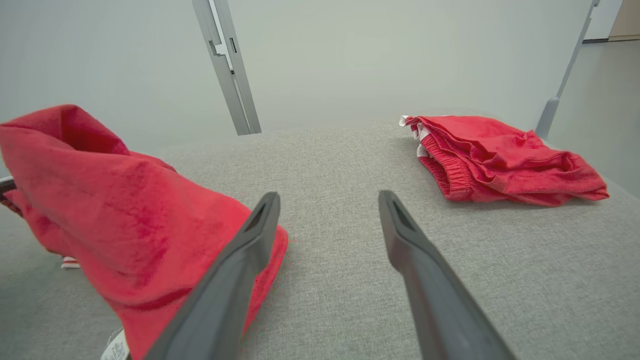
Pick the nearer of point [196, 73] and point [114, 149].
point [114, 149]

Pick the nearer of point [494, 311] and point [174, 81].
point [494, 311]

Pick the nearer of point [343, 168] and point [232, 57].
point [343, 168]

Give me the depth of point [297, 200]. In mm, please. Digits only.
275

